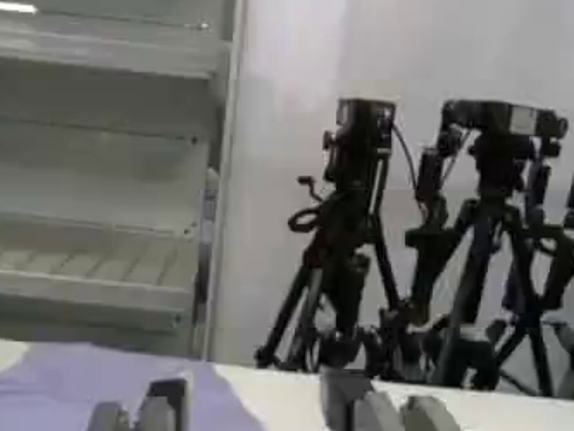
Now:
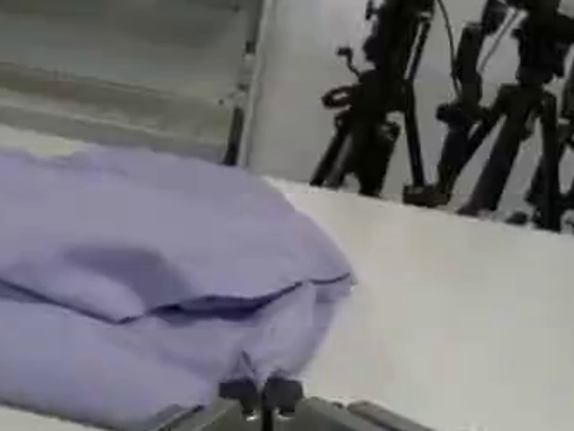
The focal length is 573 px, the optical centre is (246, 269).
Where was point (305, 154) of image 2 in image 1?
[274, 281]
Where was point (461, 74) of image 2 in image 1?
[424, 198]
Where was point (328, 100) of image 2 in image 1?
[293, 224]
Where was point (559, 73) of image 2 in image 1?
[518, 187]
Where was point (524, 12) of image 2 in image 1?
[477, 131]
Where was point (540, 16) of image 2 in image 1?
[493, 135]
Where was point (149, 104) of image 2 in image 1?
[111, 242]
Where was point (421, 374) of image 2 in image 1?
out of view
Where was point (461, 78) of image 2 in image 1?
[424, 201]
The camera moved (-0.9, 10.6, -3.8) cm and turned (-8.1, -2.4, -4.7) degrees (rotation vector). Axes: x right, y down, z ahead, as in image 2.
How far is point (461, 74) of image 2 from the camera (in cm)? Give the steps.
In image 1: (424, 198)
Lens distortion: small
With the camera's turn undone = (424, 198) rotated by (8.1, 2.4, 4.7) degrees = (465, 129)
Disparity in y = 129 − 74 = 55 px
Pixels from centre = 129 − 269 = -140 px
Depth = (focal length × move down − pixels from centre × move ahead) ÷ disparity = (573 × 10.6 − (-140) × (-3.8)) ÷ 55 = (6073.8 − 532) ÷ 55 = 5541.8 ÷ 55 = 100.8 cm
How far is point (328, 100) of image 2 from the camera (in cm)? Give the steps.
In image 1: (293, 224)
Lens distortion: small
With the camera's turn undone = (293, 224) rotated by (8.1, 2.4, 4.7) degrees = (326, 146)
Disparity in y = 146 − 100 = 46 px
Pixels from centre = 146 − 269 = -123 px
Depth = (focal length × move down − pixels from centre × move ahead) ÷ disparity = (573 × 10.6 − (-123) × (-3.8)) ÷ 46 = (6073.8 − 467.4) ÷ 46 = 5606.4 ÷ 46 = 121.9 cm
